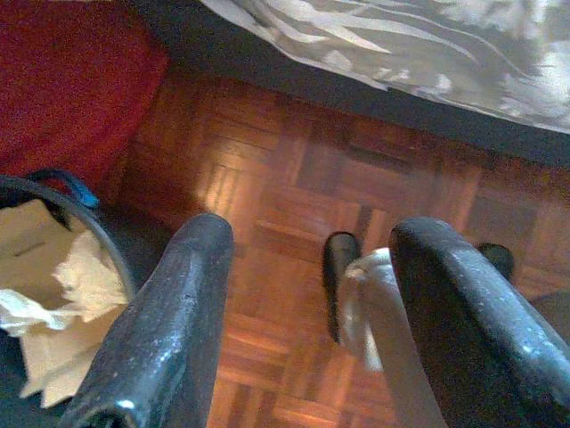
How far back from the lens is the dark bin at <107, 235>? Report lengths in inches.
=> 13.9 inches
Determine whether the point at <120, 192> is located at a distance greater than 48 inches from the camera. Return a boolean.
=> false
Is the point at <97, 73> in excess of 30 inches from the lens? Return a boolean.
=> false
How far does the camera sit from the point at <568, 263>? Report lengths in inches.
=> 24.8 inches
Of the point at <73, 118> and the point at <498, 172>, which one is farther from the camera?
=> the point at <498, 172>
